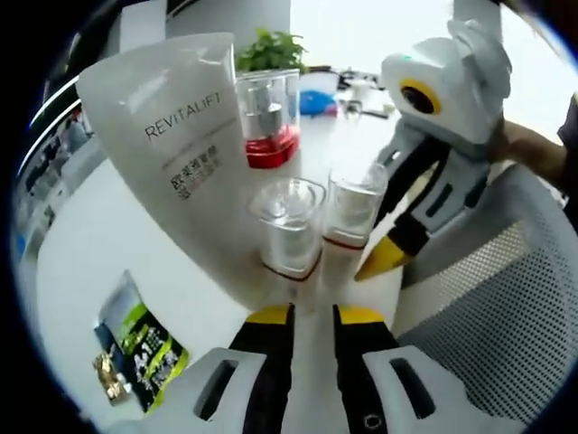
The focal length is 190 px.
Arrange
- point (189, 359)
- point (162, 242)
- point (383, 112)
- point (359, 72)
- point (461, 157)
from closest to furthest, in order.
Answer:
point (461, 157) → point (189, 359) → point (162, 242) → point (383, 112) → point (359, 72)

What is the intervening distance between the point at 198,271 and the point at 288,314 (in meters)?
0.13

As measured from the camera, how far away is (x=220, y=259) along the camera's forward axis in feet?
0.25

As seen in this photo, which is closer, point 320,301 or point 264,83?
point 264,83

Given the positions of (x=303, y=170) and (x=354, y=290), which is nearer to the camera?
(x=354, y=290)

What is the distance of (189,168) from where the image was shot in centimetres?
4.9

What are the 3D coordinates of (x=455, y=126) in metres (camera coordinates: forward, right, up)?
(0.072, 0.082, 0.053)

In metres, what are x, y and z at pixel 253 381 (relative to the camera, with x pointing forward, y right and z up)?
(0.044, -0.017, -0.050)

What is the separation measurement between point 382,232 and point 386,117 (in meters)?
0.52

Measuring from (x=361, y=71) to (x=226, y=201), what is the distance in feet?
4.98

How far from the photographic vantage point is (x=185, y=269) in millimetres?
178

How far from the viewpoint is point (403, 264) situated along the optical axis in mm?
120

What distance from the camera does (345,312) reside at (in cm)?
9.5

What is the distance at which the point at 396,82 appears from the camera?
0.08 meters

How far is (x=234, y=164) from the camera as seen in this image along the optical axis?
0.07 m

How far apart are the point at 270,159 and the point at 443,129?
0.344 feet

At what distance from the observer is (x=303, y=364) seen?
0.12 m
